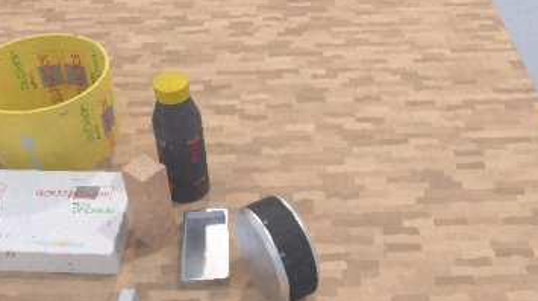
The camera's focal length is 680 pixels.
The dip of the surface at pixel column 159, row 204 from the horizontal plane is 90 deg.
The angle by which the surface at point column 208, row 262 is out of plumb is 90 deg.
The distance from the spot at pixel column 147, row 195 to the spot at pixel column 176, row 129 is 6.6 cm.
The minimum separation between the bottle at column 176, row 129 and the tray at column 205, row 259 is 2.1 cm.
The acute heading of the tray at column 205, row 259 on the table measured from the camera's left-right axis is 86 deg.
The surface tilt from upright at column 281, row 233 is 67 deg.
